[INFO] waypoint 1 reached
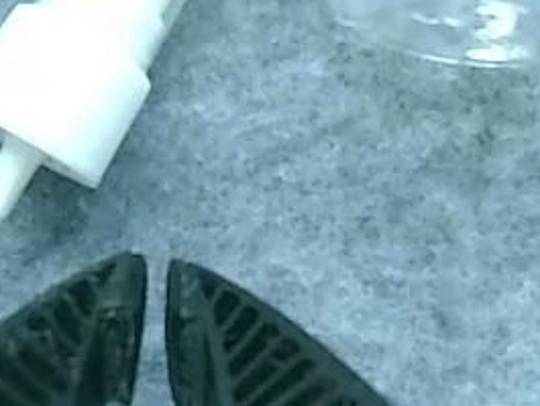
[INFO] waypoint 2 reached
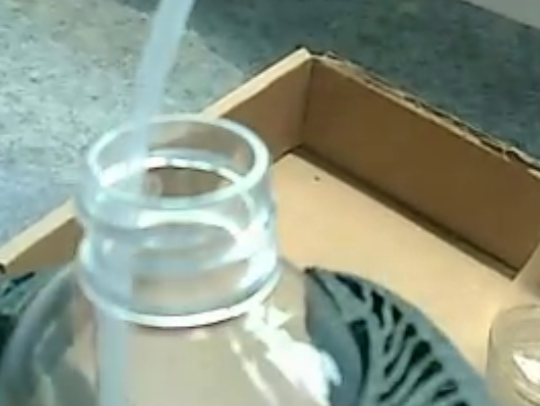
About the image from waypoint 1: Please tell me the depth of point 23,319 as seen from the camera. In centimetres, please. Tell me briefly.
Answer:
The depth of point 23,319 is 10.8 cm.
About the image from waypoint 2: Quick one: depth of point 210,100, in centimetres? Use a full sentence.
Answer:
By my estimate, point 210,100 is 36.3 cm from the camera.
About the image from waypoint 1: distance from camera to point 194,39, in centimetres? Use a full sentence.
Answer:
The estimated depth of point 194,39 from the camera is 13.8 cm.
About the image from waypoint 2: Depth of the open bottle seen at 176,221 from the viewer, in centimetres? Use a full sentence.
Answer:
Looking through the camera, the open bottle seen at 176,221 is about 9.7 cm away.
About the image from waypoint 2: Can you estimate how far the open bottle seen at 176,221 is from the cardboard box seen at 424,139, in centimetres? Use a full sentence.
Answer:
The cardboard box seen at 424,139 and the open bottle seen at 176,221 sit about 23.1 cm from each other.
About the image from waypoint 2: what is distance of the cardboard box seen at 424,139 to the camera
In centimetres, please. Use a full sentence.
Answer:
The cardboard box seen at 424,139 appears at a camera distance of 31.8 cm.
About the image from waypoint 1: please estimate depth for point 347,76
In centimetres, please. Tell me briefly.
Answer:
The distance between the lens and point 347,76 is 13.9 cm.
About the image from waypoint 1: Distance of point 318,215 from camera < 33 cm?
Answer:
yes
